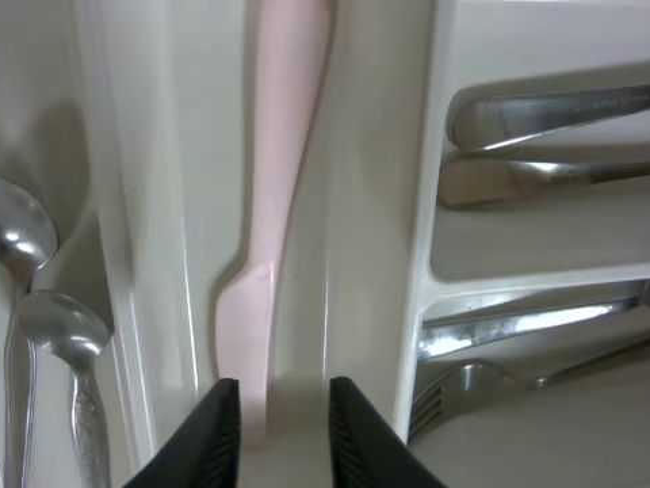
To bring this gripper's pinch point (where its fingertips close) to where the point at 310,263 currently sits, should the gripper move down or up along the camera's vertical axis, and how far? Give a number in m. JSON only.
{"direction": "up", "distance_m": 0.026}

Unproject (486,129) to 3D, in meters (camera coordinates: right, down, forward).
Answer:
(0.059, -0.042, 0.167)

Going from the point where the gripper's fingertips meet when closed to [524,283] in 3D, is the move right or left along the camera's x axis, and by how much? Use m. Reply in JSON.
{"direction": "right", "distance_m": 0.072}

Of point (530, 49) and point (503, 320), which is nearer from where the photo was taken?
point (530, 49)

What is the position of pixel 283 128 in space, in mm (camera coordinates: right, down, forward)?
(-14, -40, 150)

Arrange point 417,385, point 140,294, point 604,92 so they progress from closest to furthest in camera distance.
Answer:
1. point 140,294
2. point 604,92
3. point 417,385

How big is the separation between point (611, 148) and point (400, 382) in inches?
5.06

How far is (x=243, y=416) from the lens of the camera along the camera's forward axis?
18.3cm

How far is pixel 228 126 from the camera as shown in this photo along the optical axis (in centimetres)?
14.8

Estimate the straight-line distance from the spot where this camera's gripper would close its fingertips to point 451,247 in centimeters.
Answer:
8.2

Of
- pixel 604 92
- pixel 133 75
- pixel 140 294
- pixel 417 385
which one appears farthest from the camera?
pixel 417 385

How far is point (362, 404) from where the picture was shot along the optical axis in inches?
3.10

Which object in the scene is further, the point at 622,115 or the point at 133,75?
the point at 622,115

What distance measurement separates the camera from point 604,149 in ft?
0.602

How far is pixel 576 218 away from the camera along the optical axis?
17.0cm

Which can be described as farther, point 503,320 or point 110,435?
point 503,320

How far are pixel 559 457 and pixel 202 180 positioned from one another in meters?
0.190

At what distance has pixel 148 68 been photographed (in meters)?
0.135

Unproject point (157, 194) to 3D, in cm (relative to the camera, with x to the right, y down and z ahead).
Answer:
(-5.8, -1.7, 14.8)

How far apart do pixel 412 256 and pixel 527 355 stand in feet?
0.396

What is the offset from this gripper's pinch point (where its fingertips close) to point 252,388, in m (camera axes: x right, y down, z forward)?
(-0.022, 0.027, 0.089)

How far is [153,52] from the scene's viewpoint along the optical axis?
5.28 inches

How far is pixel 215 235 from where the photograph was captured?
0.159 m

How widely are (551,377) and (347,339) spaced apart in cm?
11.7

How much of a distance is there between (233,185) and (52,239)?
0.206 feet

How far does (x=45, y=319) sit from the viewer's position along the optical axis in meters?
0.138

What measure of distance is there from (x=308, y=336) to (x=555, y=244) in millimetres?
97
